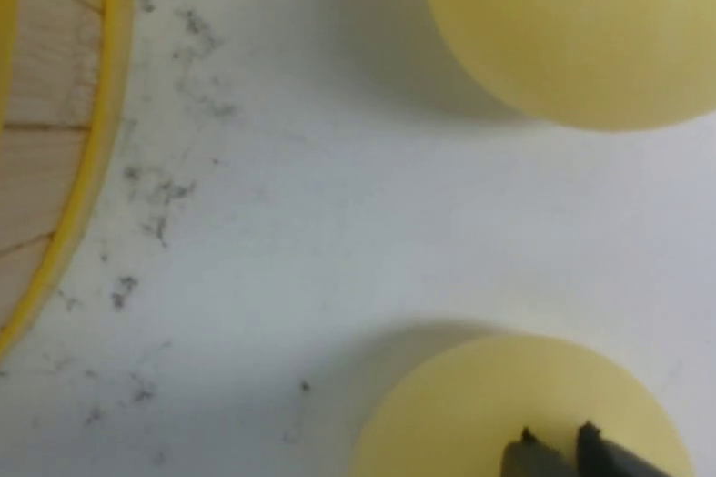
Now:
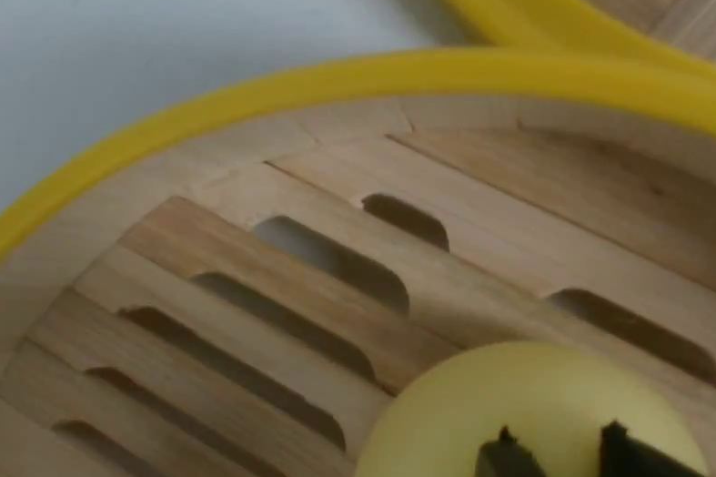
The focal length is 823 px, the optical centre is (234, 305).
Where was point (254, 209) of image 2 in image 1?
out of view
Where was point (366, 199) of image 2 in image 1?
out of view
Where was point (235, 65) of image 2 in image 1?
out of view
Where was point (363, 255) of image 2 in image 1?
out of view
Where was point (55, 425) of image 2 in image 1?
out of view
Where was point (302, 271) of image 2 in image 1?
out of view
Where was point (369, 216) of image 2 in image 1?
out of view
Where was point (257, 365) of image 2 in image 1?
out of view
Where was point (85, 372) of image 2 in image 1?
out of view
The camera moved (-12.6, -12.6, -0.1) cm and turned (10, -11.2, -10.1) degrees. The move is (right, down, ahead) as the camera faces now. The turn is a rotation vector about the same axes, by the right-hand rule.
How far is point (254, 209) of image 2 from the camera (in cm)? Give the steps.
Match in image 1: out of view, so can't triangulate
Estimated depth: about 16.5 cm
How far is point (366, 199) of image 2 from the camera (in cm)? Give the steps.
Match in image 1: out of view, so can't triangulate
Estimated depth: about 16.1 cm
